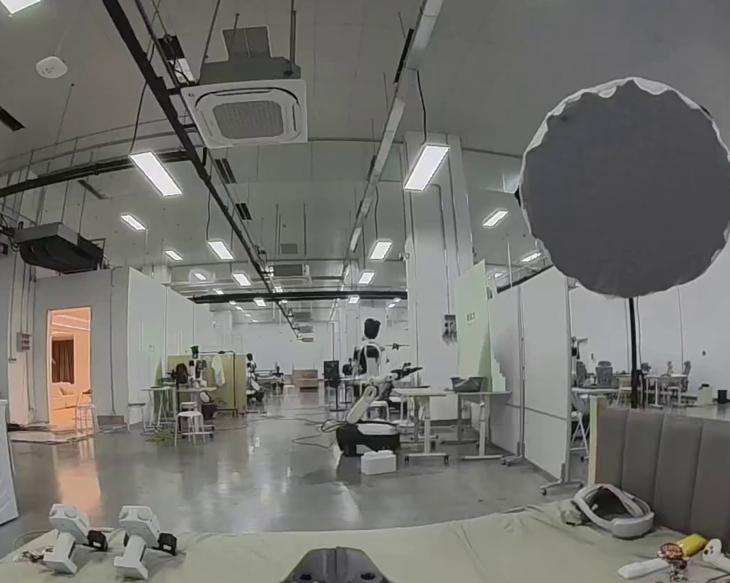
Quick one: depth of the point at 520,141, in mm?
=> Estimated at 6864 millimetres.
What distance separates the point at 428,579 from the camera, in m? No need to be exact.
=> About 0.77 metres.
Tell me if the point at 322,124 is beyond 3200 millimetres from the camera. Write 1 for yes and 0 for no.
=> 1
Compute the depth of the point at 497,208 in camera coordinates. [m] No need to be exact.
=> Estimated at 8.13 metres.
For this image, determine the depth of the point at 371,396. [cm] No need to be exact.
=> Roughly 442 centimetres from the viewpoint.
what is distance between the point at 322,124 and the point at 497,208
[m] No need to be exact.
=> Somewhere around 3.89 metres.
